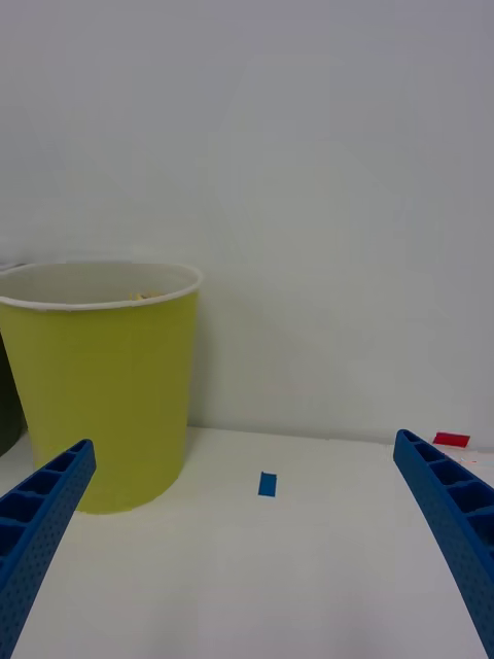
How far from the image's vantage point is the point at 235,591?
0.341m

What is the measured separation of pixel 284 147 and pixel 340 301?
18.9cm

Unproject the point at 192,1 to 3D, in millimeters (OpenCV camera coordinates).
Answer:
(-50, -332, 401)

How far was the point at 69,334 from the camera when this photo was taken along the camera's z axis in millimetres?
327

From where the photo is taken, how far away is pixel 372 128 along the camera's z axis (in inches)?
16.77

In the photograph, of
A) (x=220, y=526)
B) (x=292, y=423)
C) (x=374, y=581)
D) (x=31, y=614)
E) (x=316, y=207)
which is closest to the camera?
(x=31, y=614)

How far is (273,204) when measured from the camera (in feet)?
1.524

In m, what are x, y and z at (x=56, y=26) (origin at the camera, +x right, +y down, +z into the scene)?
(-0.197, -0.323, 0.422)

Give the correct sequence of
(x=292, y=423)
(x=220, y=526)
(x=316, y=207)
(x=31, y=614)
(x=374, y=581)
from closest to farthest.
(x=31, y=614) < (x=374, y=581) < (x=220, y=526) < (x=316, y=207) < (x=292, y=423)

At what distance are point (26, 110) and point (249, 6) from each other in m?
0.269

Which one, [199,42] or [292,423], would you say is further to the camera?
[292,423]

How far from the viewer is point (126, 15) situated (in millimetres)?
411

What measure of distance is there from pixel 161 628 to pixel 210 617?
3.9 centimetres

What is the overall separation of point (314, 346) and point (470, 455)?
0.262m

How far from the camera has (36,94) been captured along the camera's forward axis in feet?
1.467

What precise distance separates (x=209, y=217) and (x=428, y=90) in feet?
0.867

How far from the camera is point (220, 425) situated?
22.99 inches

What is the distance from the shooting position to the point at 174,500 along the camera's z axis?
439 mm

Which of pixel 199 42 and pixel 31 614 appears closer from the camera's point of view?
pixel 31 614

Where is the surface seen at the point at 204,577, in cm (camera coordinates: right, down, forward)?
(-3.4, 21.5, 35.3)

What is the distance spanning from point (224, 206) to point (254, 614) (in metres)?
0.403

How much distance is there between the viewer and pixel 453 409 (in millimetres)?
537

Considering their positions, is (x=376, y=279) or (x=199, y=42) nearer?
(x=199, y=42)
